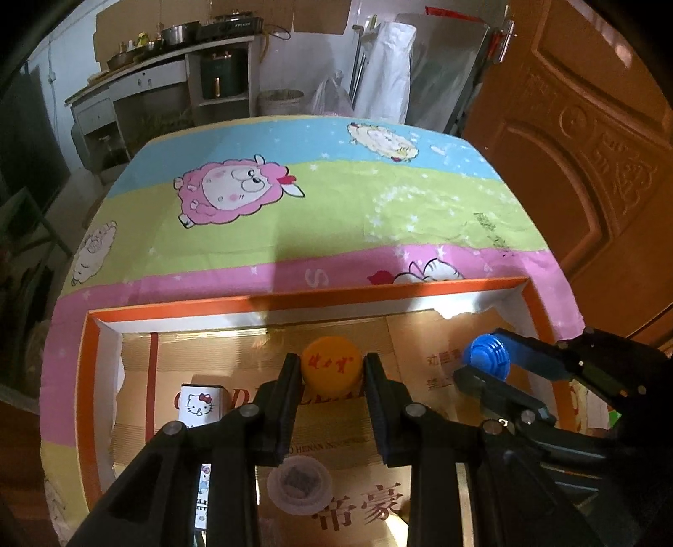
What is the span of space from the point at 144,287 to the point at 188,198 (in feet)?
0.32

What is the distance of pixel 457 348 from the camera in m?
0.15

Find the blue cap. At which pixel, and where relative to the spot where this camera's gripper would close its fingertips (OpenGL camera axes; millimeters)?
(486, 357), offset (85, 0, 8)

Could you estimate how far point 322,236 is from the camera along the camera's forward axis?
188mm

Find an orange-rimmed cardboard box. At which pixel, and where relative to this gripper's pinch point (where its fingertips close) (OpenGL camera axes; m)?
(268, 304), offset (-0.032, 0.029, 0.003)

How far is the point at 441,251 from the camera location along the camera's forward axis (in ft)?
0.62

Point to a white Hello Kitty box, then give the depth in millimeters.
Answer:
[201, 402], 108 millimeters

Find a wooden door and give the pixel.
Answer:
(588, 147)

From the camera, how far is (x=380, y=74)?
80.8 cm

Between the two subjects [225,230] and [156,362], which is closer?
[156,362]

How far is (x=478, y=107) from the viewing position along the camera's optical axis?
604 millimetres

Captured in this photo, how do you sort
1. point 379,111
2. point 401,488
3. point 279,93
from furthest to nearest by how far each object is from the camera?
point 279,93 > point 379,111 > point 401,488

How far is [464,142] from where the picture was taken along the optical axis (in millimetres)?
347

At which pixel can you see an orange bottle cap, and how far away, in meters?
[331, 365], 0.113 meters

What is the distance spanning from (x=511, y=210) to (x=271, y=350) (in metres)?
0.32

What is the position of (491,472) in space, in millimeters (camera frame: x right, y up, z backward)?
(42, -47, -46)

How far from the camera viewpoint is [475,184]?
27.0cm

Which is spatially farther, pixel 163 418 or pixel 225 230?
pixel 225 230

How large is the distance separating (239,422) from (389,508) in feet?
0.32

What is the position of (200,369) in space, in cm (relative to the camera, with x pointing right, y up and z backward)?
(-7.5, -4.2, -12.8)

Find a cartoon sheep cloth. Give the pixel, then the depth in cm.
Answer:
[336, 197], 21.3 cm

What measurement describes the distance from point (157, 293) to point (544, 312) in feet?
0.89

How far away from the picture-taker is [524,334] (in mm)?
153
